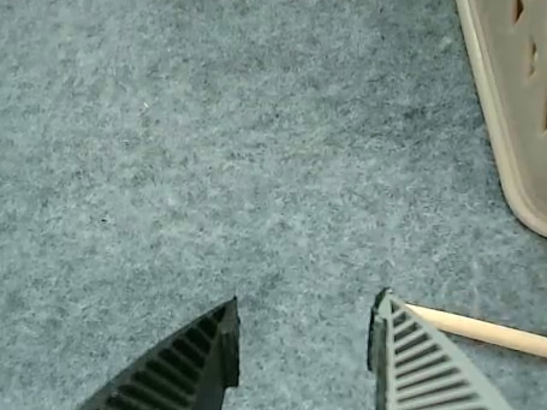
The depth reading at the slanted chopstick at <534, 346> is 0.157 m.
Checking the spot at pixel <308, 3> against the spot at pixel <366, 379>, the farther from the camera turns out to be the spot at pixel <308, 3>.
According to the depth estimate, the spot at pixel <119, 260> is 0.181 m from the camera.
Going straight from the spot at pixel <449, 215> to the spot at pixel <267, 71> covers 0.079 m.
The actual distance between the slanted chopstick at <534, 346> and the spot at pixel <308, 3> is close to 0.135 m.
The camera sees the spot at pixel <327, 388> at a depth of 0.164 m.
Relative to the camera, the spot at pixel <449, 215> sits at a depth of 0.174 m.
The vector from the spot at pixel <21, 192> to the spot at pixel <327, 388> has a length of 0.124 m.
